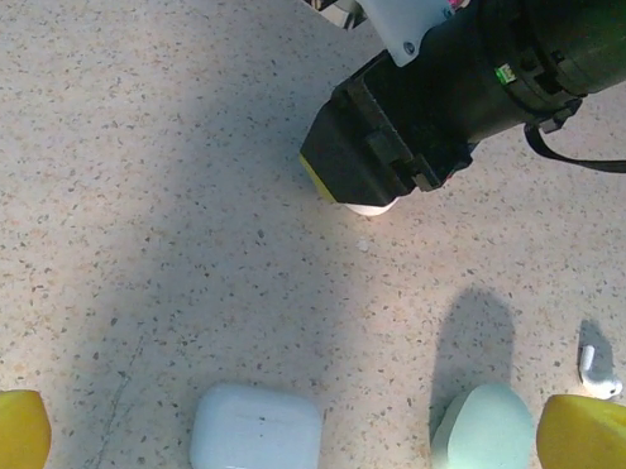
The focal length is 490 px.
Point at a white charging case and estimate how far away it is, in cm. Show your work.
Location: (254, 435)
Edge pixels: (194, 429), (319, 449)
Apparent size = sqrt((319 - 194)^2 + (449 - 429)^2) = 127 px
Actual size ≈ 5.9 cm
Distance = focal length * actual size / apparent size = 490 * 5.9 / 127 = 22.8 cm
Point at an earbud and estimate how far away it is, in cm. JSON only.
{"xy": [603, 386], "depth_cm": 29.5}
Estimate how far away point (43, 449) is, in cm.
9.6
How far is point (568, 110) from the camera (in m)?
0.20
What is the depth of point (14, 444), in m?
0.09
